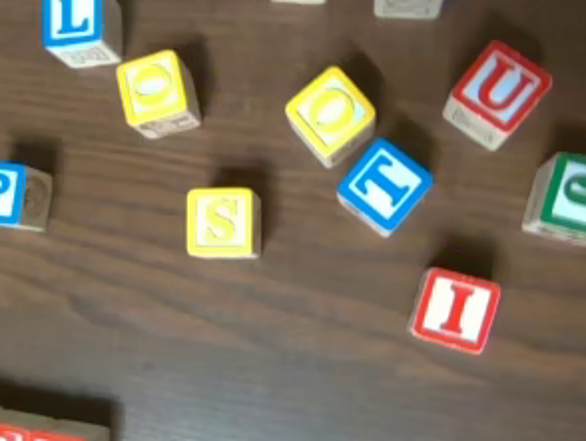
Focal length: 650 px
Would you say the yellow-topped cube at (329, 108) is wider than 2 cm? yes
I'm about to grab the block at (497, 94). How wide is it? roughly 3 cm
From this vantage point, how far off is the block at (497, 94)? roughly 27 cm
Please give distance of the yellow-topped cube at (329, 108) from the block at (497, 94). roughly 7 cm
